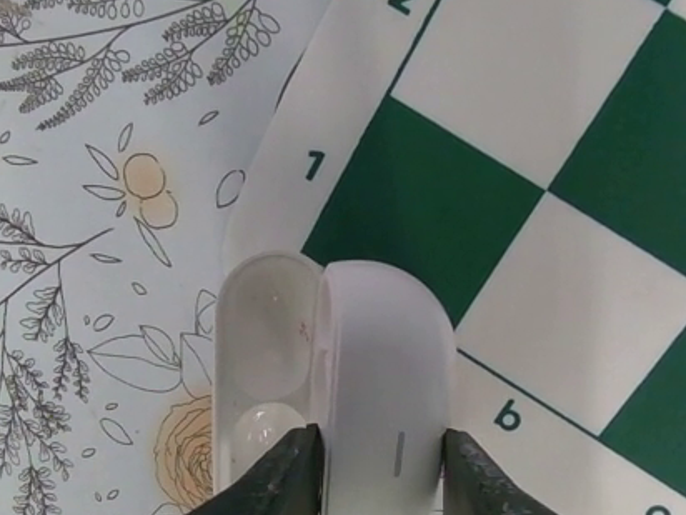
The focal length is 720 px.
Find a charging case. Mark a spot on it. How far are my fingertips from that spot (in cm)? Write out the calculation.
Where the fingertips would meet: at (379, 446), depth ≈ 14.9 cm
Charging case: at (335, 335), depth ≈ 13.0 cm
Forward = object depth - fingertip depth = 13.0 - 14.9 = -1.9 cm
Right of the fingertips ≈ -0.8 cm
Down from the fingertips ≈ -2.2 cm
Distance = √(forward² + right² + down²) = √((-1.9)² + (-0.8)² + (-2.2)²) = 3.0 cm
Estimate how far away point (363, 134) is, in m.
0.145
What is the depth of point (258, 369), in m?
0.151
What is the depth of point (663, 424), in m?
0.146
